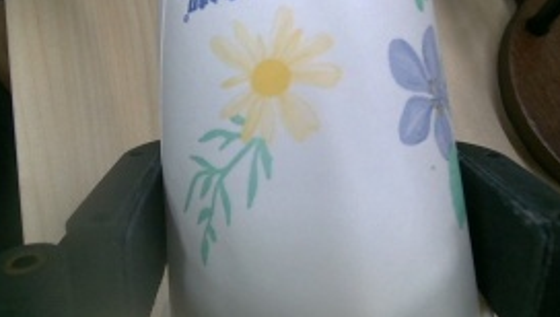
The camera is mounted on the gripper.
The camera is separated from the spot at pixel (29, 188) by 16.4cm.
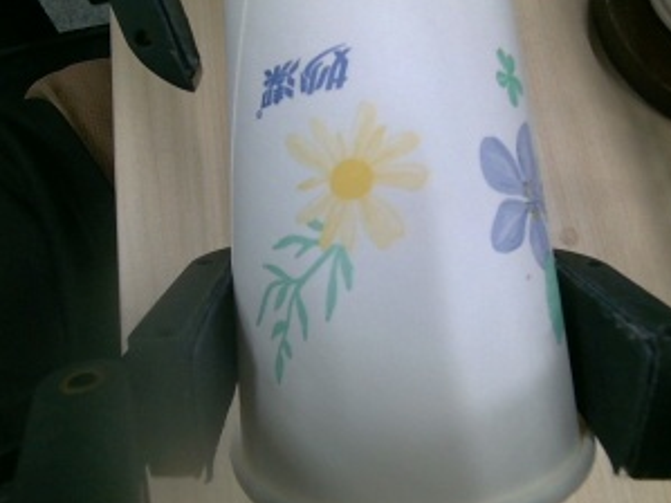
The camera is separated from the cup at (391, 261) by 5.7cm.
